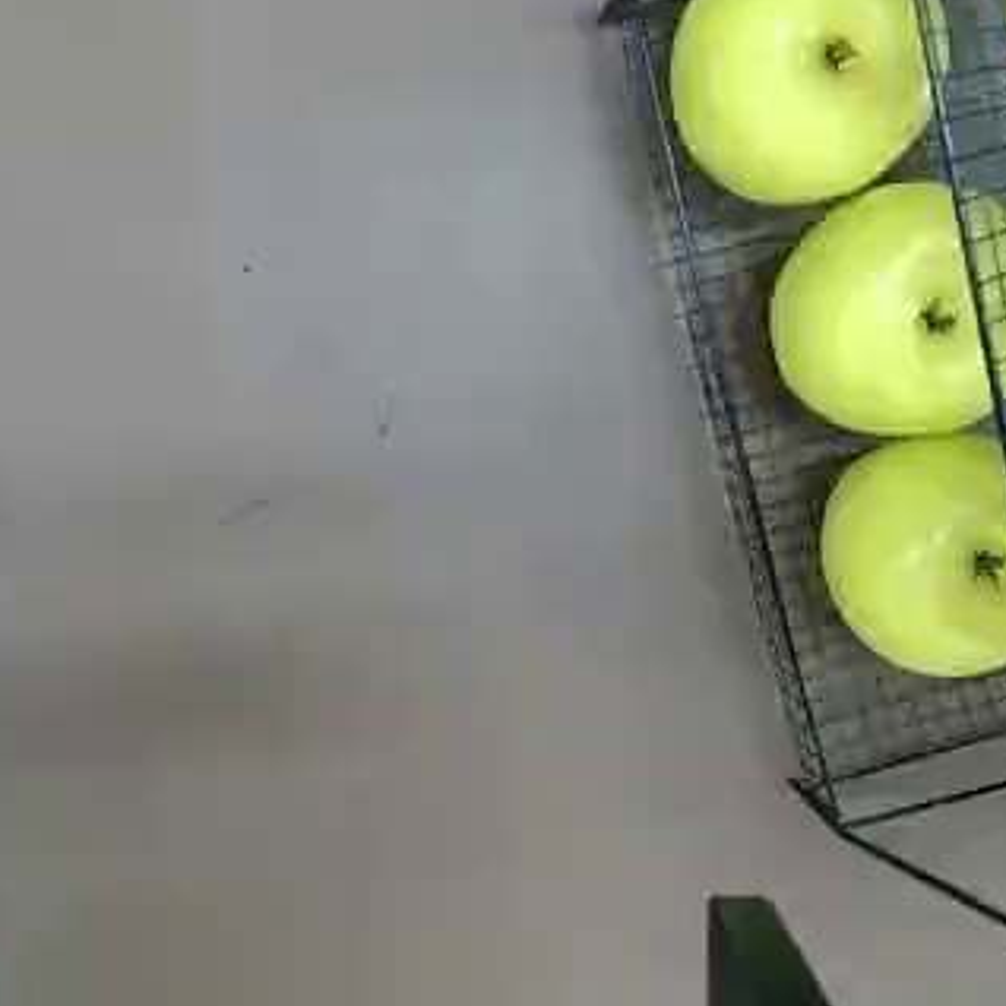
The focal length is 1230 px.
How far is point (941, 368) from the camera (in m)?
0.51
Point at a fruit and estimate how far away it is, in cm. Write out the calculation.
Pixel: (805, 96)
Opposite edges: (672, 92), (921, 47)
Size in the image = sqrt((921 - 672)**2 + (92 - 47)**2) = 253 px
True size ~ 10.0 cm
Distance from the camera = focal length * true size / size in the image = 1230 * 10.0 / 253 = 48.6 cm
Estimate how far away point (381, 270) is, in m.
0.59
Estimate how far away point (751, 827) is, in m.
0.62
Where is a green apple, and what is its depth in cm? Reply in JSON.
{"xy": [922, 552], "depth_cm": 52.3}
